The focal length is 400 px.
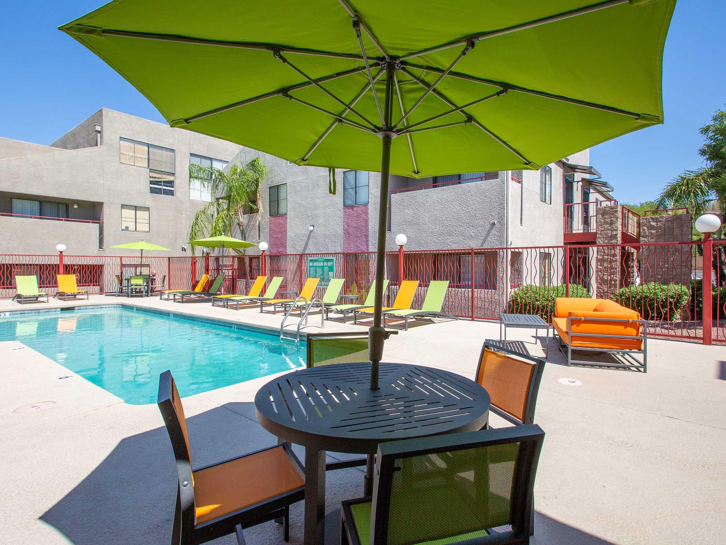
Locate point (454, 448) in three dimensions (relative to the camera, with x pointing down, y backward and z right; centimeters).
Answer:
(47, -107, 24)

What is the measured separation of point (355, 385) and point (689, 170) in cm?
2131

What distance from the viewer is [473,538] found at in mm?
1275

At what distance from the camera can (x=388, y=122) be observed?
2094mm

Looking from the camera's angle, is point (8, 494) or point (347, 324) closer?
point (8, 494)

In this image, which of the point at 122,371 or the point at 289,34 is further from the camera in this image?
the point at 122,371

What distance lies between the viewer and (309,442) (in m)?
1.49

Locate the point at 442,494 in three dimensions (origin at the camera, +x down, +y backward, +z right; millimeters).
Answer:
(629, -1153, 225)

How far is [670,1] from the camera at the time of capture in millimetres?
1697

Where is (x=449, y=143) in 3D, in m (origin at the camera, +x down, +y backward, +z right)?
(-1.04, -3.29, 0.70)

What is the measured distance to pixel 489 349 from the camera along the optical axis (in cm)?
261

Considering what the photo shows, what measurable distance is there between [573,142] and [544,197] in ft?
35.5

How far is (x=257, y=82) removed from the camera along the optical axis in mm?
2439

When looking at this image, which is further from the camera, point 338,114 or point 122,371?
point 122,371

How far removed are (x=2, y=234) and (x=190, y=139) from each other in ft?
33.6

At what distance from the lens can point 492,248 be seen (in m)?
9.35

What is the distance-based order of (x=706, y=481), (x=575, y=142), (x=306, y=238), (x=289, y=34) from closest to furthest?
(x=289, y=34)
(x=706, y=481)
(x=575, y=142)
(x=306, y=238)

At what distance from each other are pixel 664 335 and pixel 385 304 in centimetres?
689

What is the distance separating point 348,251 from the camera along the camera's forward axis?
1400 cm

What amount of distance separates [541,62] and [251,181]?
16641mm

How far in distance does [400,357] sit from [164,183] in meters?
21.3

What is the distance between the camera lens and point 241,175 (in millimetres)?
17364

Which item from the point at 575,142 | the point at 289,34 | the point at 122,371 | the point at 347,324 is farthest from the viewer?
the point at 347,324
